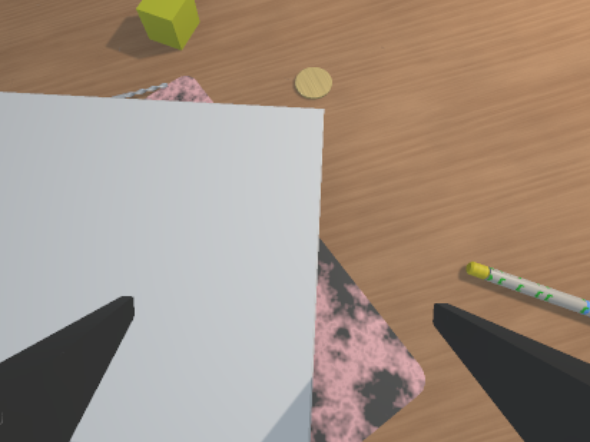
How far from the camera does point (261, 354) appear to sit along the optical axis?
0.141 meters

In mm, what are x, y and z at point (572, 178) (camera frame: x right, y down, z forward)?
(151, -27, 226)

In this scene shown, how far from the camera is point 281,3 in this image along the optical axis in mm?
243

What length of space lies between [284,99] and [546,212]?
0.527 feet

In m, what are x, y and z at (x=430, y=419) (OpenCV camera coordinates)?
(0.060, 0.092, 0.191)

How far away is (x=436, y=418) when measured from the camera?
192mm

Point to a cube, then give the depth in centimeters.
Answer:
(169, 15), 20.3 centimeters

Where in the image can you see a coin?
[312,83]

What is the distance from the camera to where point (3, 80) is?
8.39 inches

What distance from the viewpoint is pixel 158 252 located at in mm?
145

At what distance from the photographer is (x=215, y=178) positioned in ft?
0.509

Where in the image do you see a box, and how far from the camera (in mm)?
(145,232), 147 mm

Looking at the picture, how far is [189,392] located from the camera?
135 millimetres

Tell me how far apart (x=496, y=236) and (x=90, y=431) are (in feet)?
0.702

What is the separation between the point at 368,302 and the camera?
7.80 inches

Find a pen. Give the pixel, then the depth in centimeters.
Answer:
[560, 299], 20.2 centimeters
